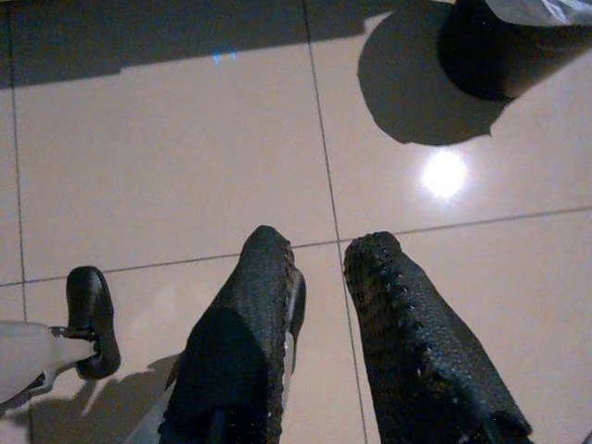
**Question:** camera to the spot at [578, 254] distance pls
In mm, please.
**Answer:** Looks like 671 mm.

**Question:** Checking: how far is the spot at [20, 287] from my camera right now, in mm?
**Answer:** I'd estimate 670 mm.

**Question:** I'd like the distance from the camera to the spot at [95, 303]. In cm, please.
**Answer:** 62 cm, roughly.

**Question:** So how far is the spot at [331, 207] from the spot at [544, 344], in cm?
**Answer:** About 44 cm, straight-line.

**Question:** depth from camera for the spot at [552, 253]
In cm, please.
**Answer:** Looks like 67 cm.

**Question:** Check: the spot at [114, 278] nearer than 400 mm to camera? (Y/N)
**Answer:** N

